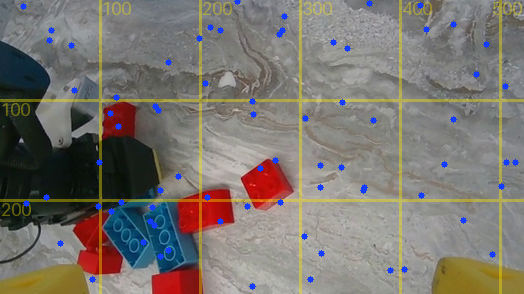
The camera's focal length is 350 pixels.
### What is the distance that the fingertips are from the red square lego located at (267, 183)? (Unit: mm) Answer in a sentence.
Measured at the fingertips, my distance to the red square lego located at (267, 183) is 199 mm.

